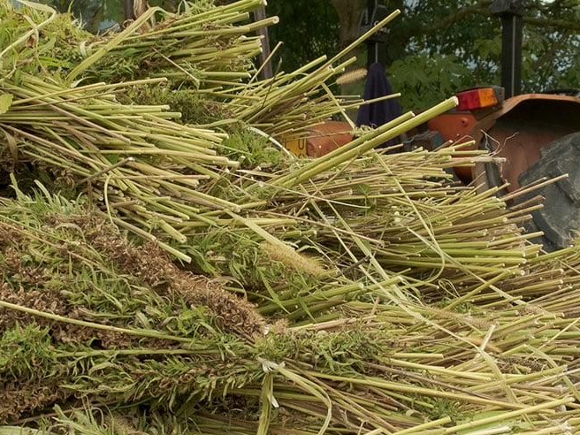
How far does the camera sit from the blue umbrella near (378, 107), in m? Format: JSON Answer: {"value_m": 3.767}
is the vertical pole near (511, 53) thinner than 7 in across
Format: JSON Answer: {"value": true}
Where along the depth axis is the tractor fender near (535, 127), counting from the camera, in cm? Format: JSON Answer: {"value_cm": 362.6}
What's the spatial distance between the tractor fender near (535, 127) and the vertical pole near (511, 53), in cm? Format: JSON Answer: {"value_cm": 38.9}
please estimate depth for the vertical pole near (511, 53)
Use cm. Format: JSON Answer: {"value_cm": 379.3}
